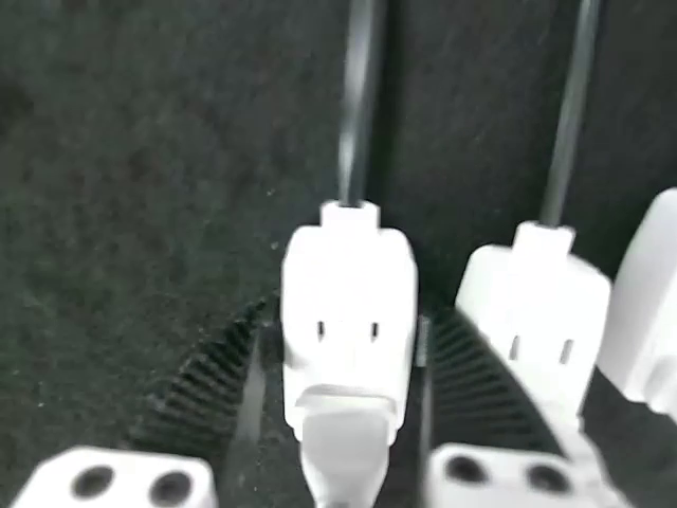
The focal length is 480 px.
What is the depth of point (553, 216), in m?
0.105
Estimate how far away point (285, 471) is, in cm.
14.4
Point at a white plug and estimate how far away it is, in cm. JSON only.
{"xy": [534, 298], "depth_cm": 10.1}
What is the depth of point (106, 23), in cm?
9.6
